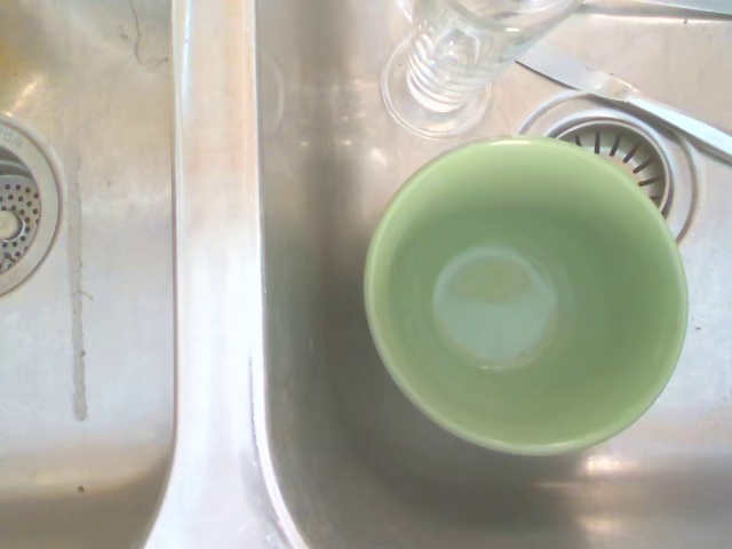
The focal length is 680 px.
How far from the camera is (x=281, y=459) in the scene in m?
0.225

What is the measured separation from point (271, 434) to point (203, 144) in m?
0.097

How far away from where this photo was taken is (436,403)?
0.335 metres

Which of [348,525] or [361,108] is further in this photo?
[361,108]

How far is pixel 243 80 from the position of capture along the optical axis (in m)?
0.230

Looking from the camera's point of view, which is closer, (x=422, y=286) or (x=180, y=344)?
(x=180, y=344)

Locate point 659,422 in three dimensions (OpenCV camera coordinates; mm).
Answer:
(173, 88, 421)

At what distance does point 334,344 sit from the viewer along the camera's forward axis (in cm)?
40.3

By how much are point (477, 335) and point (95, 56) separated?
0.300 metres

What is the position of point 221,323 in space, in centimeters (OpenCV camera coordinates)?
(-5.0, 1.4, 22.0)

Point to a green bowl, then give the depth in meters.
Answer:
(525,292), 0.409 meters

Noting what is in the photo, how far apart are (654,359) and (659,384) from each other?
14 millimetres

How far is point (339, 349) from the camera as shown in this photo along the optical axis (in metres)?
0.404

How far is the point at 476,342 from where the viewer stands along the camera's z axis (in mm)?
406

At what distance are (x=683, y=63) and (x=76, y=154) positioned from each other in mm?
391

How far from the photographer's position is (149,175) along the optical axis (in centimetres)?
43.6

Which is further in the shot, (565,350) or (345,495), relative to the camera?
(565,350)

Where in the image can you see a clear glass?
[458,57]

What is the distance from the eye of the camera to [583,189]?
1.170 ft
